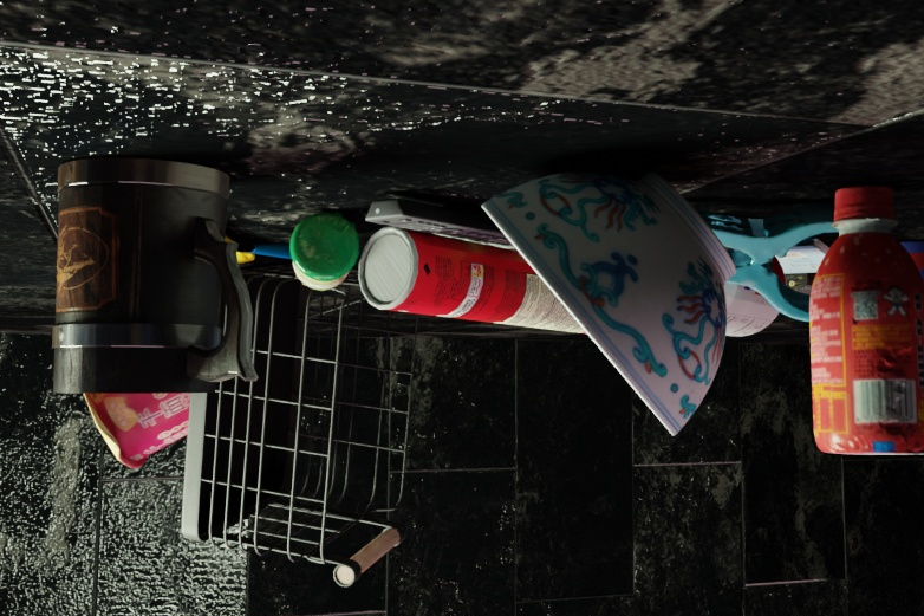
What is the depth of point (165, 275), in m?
0.479
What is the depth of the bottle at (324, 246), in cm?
70.2
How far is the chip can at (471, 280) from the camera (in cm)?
72.1
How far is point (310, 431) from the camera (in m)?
0.794
